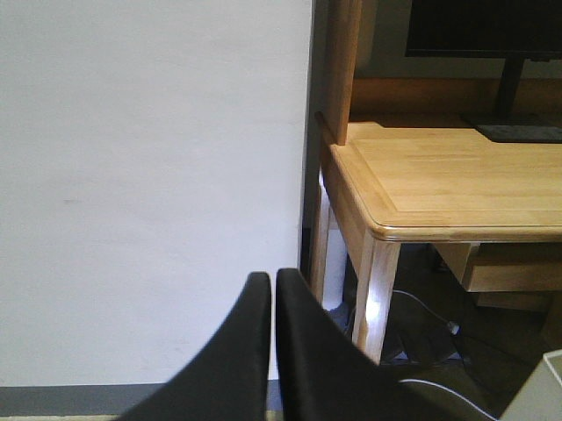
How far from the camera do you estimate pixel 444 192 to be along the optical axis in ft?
2.123

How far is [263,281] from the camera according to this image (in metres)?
0.109

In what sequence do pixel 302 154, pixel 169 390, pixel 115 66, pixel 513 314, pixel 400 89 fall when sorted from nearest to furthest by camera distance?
pixel 169 390, pixel 115 66, pixel 302 154, pixel 400 89, pixel 513 314

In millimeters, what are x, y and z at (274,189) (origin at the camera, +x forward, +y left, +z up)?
(845, -6, 7)

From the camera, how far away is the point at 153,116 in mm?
767

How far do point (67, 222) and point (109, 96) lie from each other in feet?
0.893

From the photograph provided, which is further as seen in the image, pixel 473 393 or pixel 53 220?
pixel 473 393

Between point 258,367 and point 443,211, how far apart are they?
22.58 inches

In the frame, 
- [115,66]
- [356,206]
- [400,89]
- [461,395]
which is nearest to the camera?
[356,206]

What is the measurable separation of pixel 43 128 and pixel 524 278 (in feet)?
2.629

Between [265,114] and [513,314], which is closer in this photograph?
[265,114]

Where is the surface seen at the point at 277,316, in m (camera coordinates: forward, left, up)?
(0.106, -0.001, -0.030)

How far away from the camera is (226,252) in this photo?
2.963 feet

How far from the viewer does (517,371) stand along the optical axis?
1.268m

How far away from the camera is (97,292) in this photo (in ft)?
3.041

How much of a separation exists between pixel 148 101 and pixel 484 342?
1235 millimetres

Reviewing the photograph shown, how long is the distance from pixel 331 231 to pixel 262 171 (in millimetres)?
384

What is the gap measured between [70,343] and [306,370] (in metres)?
1.066

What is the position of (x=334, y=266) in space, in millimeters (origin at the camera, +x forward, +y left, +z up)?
(1257, -182, -213)

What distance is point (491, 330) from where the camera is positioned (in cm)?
141.3

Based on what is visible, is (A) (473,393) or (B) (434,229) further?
(A) (473,393)

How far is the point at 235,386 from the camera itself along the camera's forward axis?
67 millimetres

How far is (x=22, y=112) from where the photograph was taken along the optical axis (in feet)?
2.466
